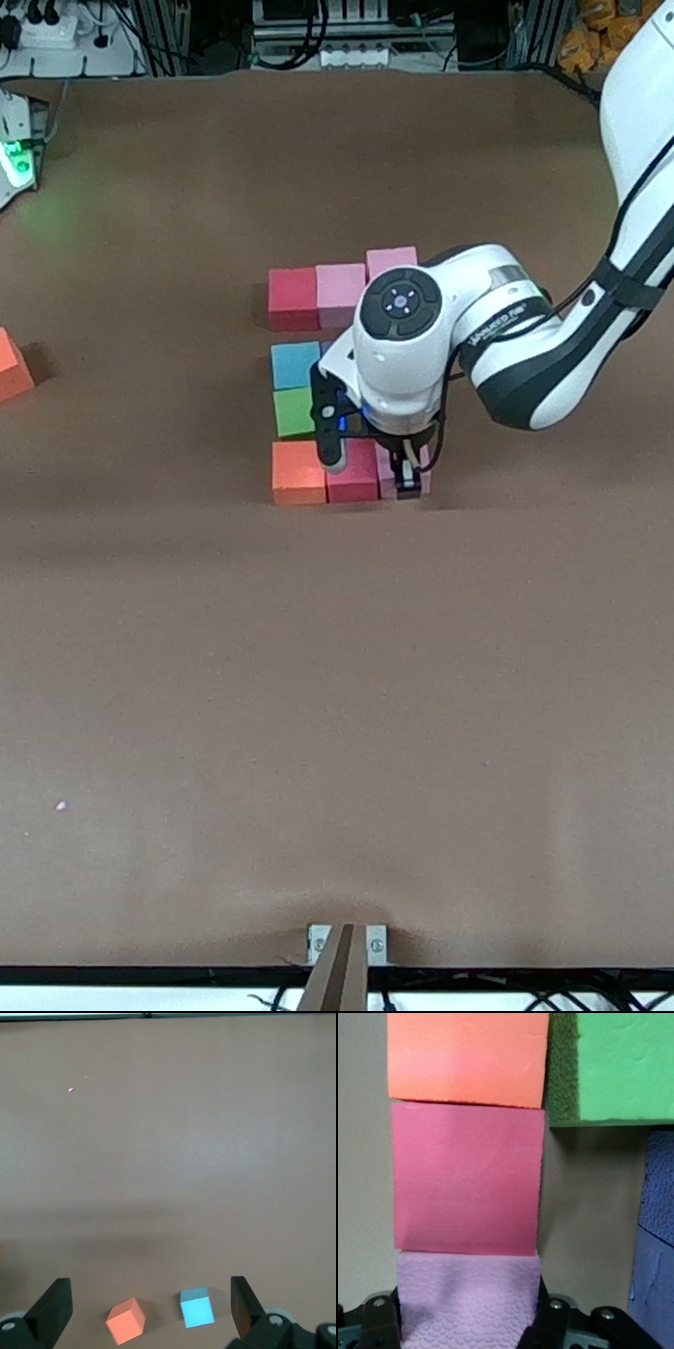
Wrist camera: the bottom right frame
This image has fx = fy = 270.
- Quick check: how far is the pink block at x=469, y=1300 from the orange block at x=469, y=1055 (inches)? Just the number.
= 3.8
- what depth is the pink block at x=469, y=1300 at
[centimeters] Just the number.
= 11.3
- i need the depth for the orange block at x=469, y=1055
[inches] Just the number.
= 3.9
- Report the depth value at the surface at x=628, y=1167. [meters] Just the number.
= 0.166
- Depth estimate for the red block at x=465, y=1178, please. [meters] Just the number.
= 0.107
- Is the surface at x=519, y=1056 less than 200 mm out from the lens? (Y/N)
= Y
